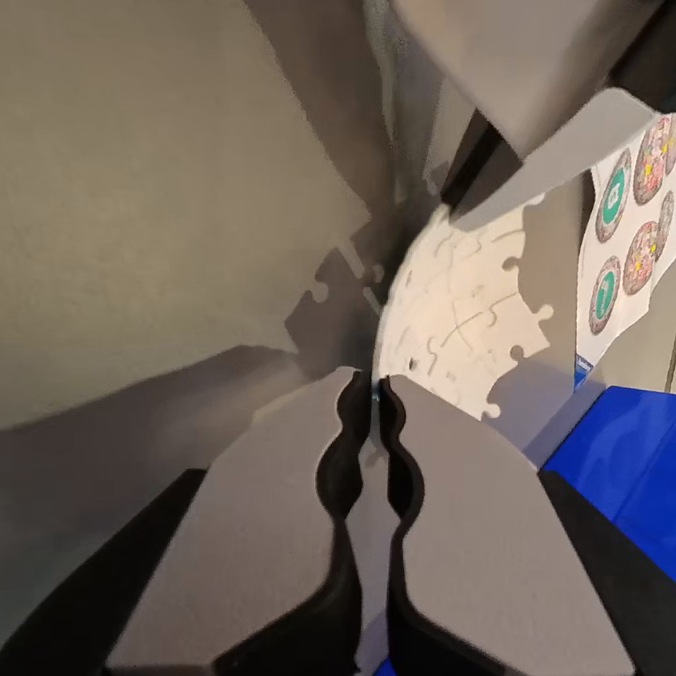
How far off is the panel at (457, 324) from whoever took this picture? 17.6 cm
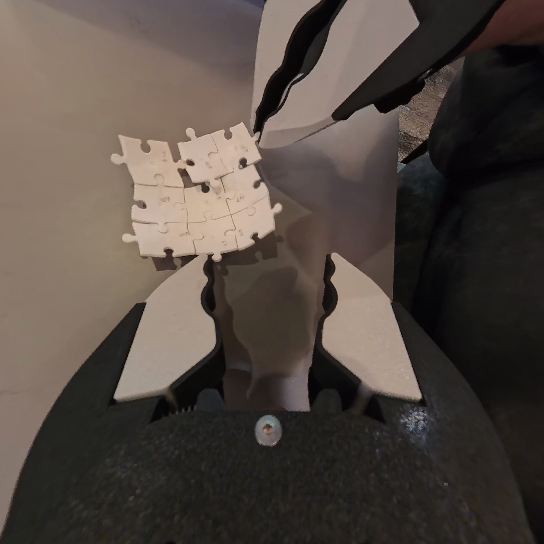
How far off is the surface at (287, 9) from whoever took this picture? 10.2 cm
